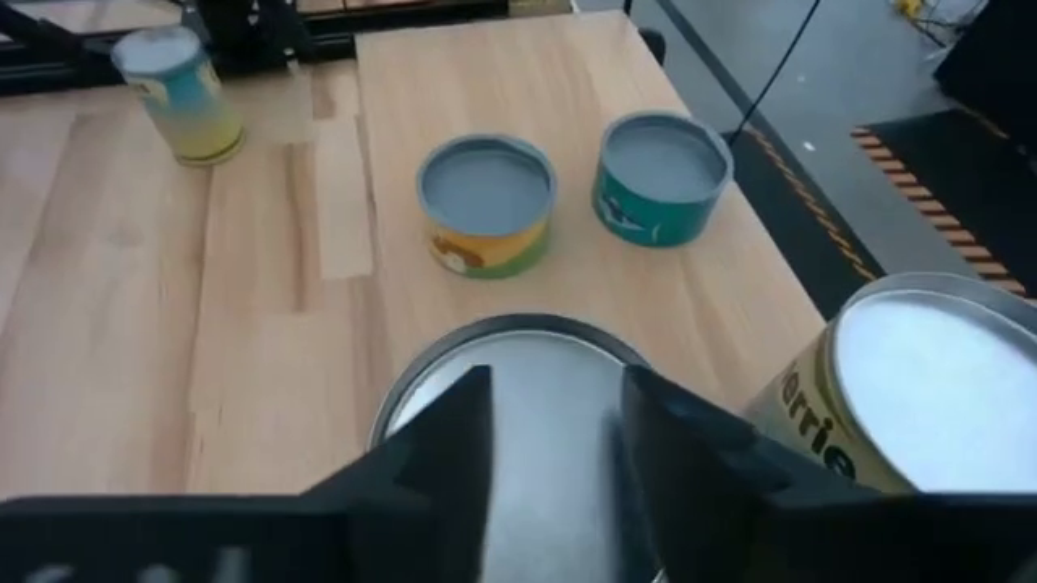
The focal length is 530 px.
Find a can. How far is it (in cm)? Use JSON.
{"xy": [159, 59], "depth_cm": 42.0}
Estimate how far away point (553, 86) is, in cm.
33.5
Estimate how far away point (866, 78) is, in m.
2.024
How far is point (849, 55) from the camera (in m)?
2.110
